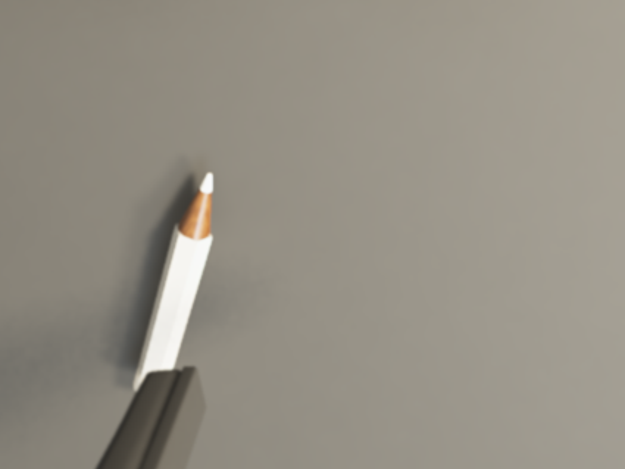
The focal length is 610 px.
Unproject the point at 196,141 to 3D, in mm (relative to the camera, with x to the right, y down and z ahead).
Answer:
(-31, -25, 171)

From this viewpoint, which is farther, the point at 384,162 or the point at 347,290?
the point at 347,290

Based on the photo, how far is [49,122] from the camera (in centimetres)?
17.5

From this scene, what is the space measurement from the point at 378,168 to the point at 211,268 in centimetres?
6.2

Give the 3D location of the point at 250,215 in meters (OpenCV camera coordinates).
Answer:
(-0.018, -0.006, 0.181)

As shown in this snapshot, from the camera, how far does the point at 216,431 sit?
0.23m

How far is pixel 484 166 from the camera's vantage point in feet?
0.53

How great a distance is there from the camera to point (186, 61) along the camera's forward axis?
160mm

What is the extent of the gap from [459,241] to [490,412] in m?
0.07

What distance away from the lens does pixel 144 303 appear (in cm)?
20.4

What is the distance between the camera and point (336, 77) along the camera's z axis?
0.15m

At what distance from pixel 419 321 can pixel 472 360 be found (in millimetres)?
24

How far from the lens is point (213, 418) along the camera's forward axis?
22.8 cm

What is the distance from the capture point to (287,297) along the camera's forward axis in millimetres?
194

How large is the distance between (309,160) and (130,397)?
11.8 centimetres
